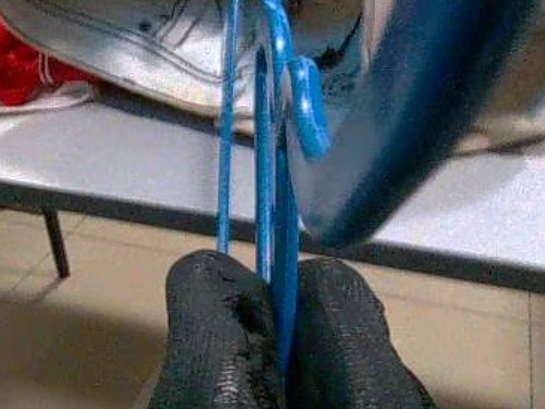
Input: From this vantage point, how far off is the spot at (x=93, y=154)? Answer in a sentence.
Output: The spot at (x=93, y=154) appears at a camera distance of 34.3 cm.
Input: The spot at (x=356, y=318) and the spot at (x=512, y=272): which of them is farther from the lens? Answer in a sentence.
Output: Of the two, the spot at (x=356, y=318) and the spot at (x=512, y=272), the farther is the spot at (x=512, y=272).
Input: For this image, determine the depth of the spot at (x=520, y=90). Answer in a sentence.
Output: The image puts the spot at (x=520, y=90) at a depth of 33.3 cm.
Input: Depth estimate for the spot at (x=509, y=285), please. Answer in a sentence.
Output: From the lens, the spot at (x=509, y=285) is about 27.3 cm away.
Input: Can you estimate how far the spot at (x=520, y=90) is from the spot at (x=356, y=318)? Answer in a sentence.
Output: In the real scene, the spot at (x=356, y=318) and the spot at (x=520, y=90) are separated by 29.4 cm, point to point.
